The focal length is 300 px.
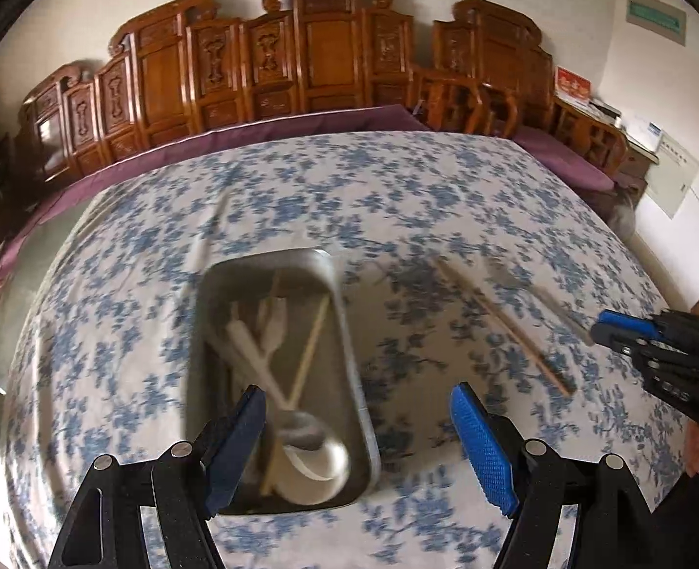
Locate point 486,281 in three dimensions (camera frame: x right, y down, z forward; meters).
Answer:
(0.154, -0.005, 0.315)

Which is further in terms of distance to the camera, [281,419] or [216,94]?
[216,94]

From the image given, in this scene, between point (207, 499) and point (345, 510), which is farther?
point (345, 510)

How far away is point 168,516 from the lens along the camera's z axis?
4.4 cm

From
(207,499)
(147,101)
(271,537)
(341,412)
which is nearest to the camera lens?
(207,499)

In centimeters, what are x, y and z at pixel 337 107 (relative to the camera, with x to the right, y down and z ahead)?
(-5.7, -73.8, 109.4)

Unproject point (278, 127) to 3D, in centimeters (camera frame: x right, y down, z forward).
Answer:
(-25.5, -56.5, 95.2)

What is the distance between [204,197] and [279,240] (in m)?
0.198

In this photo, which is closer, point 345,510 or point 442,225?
point 345,510

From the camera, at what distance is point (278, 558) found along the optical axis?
0.141m

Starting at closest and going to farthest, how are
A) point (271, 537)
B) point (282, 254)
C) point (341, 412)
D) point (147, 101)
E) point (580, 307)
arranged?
point (271, 537), point (341, 412), point (282, 254), point (580, 307), point (147, 101)

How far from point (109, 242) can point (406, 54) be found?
1.256 metres

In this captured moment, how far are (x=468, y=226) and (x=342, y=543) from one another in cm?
38.6

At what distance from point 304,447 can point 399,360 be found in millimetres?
114

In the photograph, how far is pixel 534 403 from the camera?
0.715ft

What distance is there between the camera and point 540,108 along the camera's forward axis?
3.751 ft

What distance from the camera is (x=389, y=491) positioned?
17.9 centimetres

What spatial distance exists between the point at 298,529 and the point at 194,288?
265mm

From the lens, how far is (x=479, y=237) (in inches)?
14.47

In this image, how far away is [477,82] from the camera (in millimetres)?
643

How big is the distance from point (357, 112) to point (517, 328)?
1061 millimetres

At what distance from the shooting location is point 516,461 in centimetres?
6.5

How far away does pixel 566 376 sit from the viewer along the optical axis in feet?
0.765
